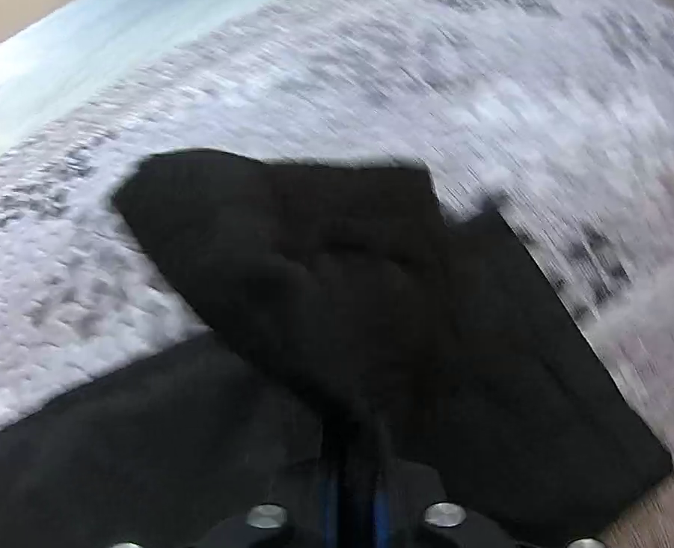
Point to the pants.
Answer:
[354, 323]

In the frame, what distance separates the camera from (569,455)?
0.618ft

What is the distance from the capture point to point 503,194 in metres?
0.293

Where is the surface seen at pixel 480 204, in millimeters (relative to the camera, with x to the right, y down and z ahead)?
(95, -47, 293)

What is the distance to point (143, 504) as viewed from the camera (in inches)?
6.67

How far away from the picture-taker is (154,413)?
7.69 inches

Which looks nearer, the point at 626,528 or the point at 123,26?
the point at 626,528

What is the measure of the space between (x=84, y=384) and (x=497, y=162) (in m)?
0.323

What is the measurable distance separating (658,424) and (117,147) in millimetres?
538

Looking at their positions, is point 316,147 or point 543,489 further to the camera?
point 316,147

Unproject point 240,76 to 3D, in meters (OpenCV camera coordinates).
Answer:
(-0.110, -0.225, 0.483)

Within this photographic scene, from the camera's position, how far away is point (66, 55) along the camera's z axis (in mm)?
764

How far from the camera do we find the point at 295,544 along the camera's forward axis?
66mm

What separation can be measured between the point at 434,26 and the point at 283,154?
0.847 ft

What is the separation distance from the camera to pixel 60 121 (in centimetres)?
56.8

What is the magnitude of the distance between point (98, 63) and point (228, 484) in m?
0.786

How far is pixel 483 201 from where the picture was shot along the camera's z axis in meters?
0.294
